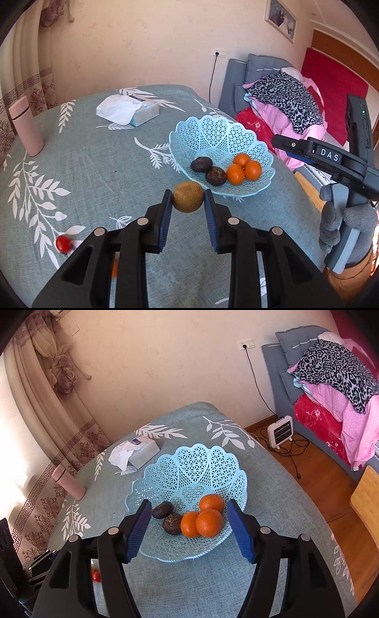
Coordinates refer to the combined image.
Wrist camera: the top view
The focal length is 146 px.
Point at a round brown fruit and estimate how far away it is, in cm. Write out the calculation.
Location: (188, 196)
Opposite edges: (187, 181), (187, 213)
Size in the image = 213 - 181 = 32 px
Real size ≈ 2.6 cm
Depth = focal length × real size / size in the image = 146 × 2.6 / 32 = 11.9 cm
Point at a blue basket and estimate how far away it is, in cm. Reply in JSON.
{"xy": [214, 139], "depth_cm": 35.2}
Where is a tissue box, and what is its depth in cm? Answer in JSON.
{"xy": [139, 111], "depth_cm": 34.1}
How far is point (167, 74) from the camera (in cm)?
115.7
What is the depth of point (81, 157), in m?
0.26
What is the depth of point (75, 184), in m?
0.22
